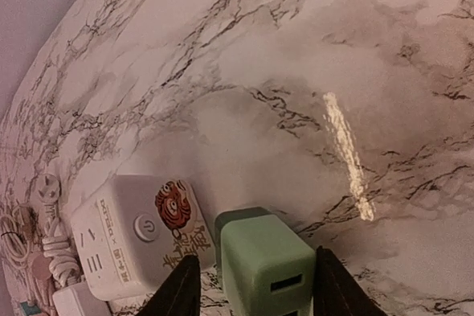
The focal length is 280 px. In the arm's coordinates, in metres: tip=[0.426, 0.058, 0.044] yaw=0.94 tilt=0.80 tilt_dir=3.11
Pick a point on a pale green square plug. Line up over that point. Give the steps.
Pale green square plug: at (267, 264)
Spot straight below the gripper: (253, 267)
Gap right in the picture ≈ 0.012 m
Gap up in the picture ≈ 0.007 m
Picture right, in the arm's axes = (cos(yaw), sin(yaw)) = (cos(0.94), sin(0.94)) = (0.590, 0.808)
Picture up, in the arm's axes = (-sin(yaw), cos(yaw)) = (-0.808, 0.590)
Move = gap right × picture right + gap up × picture up = 0.012 × (0.590, 0.808) + 0.007 × (-0.808, 0.590) = (0.001, 0.014) m
Target = tip + move = (0.426, 0.058) + (0.001, 0.014) = (0.427, 0.072) m
Length of the move = √(0.001² + 0.014²) = 0.014 m
Lined up to begin with (within 0.02 m)? 0.014 < 0.02, so yes
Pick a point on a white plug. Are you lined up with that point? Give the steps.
White plug: at (75, 303)
Spot straight below the gripper: (253, 267)
Gap right in the picture ≈ -0.183 m
Gap up in the picture ≈ -0.084 m
Picture right, in the arm's axes = (cos(yaw), sin(yaw)) = (cos(0.94), sin(0.94)) = (0.590, 0.808)
Picture up, in the arm's axes = (-sin(yaw), cos(yaw)) = (-0.808, 0.590)
Move = gap right × picture right + gap up × picture up = -0.183 × (0.590, 0.808) + (-0.084) × (-0.808, 0.590) = (-0.040, -0.197) m
Target = tip + move = (0.426, 0.058) + (-0.040, -0.197) = (0.386, -0.139) m
Length of the move = √((-0.040)² + (-0.197)²) = 0.201 m
Lined up (within 0.02 m)? 0.201 ≥ 0.02, so no
